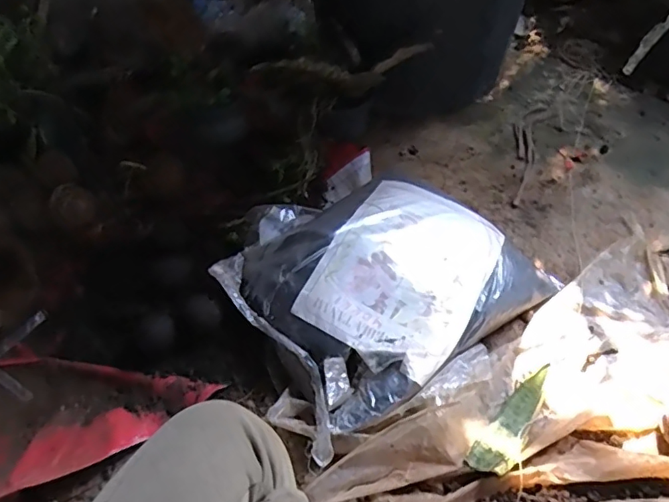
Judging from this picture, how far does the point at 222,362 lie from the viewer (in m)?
0.691

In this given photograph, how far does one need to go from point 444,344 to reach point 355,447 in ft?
0.553

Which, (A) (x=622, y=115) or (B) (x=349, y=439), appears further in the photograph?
(A) (x=622, y=115)

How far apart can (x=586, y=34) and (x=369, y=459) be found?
1.144 meters

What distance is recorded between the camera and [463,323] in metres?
0.681

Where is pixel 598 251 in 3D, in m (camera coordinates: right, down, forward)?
(0.409, 0.002, 0.804)

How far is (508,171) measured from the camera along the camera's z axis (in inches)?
36.86

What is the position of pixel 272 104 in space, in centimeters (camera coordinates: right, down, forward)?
(-11.4, -26.8, 95.1)

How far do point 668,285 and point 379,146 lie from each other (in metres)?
0.516

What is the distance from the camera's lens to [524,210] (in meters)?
0.872

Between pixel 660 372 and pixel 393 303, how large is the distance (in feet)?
1.182

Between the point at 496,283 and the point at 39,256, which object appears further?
the point at 39,256

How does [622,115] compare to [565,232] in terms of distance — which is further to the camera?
[622,115]

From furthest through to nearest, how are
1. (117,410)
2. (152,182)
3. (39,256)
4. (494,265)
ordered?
1. (152,182)
2. (39,256)
3. (494,265)
4. (117,410)

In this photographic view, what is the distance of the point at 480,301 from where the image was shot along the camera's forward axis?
2.299 feet

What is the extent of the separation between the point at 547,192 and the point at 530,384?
1.228 ft

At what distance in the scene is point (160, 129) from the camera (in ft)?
3.201

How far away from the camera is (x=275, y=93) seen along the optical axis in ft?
3.114

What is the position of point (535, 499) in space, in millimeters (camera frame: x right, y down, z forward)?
(227, 280, 586)

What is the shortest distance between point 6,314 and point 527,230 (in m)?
0.799

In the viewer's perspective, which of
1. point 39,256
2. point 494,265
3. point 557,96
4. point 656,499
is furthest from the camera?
point 557,96

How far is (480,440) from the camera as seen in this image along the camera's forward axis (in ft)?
2.038

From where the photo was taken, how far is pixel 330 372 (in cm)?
62.9
